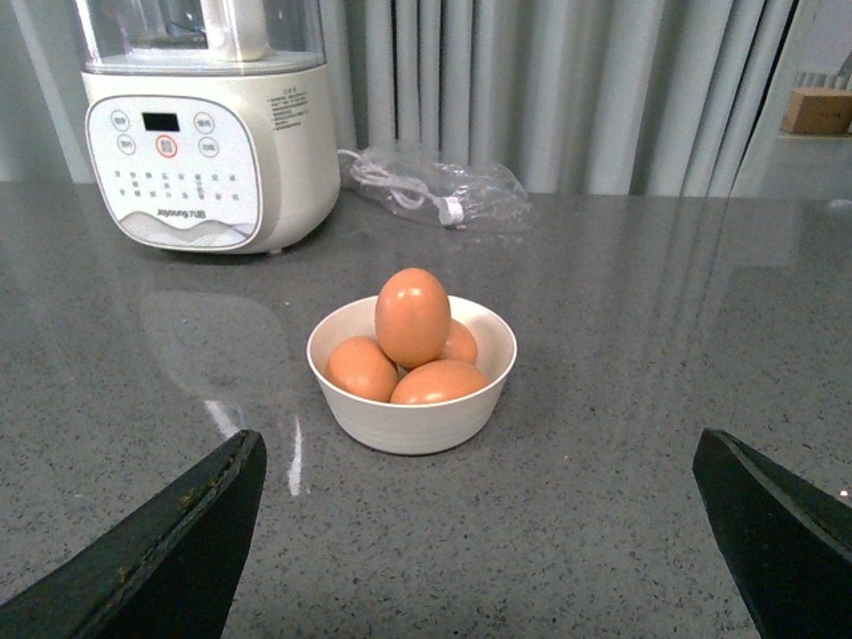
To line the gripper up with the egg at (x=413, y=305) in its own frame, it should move 0.6 in left and 2.5 in down.
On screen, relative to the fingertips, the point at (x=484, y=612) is lower.
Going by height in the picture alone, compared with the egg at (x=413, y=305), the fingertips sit lower.
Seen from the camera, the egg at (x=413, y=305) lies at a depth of 11.1 in.
